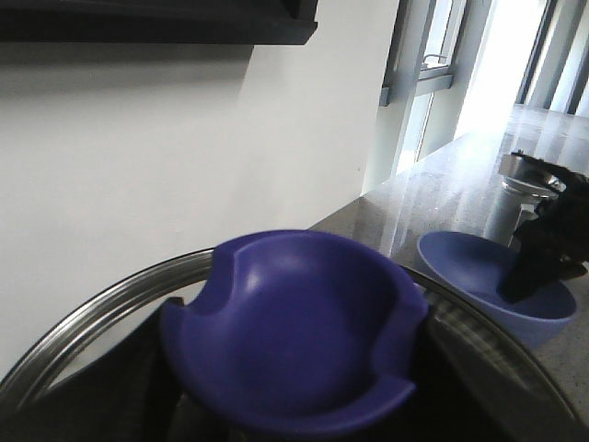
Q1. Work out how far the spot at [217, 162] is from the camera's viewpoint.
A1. 0.490 m

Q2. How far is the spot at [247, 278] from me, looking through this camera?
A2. 0.110 m

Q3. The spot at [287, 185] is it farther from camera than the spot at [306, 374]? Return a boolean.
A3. True

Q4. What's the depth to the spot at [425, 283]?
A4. 0.170 m

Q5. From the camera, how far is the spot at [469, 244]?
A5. 0.540 m

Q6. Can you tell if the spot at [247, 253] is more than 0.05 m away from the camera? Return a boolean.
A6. True

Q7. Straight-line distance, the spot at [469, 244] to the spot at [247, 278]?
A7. 0.483 m

